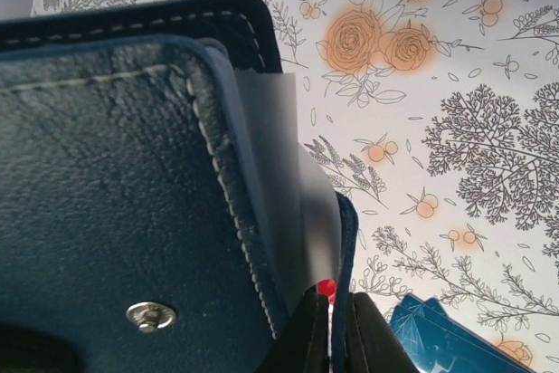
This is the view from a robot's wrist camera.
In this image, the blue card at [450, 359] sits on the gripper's right.
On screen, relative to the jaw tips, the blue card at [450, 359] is lower.
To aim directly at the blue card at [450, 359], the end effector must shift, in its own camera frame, down.
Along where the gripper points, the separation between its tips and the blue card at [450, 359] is 8.9cm.
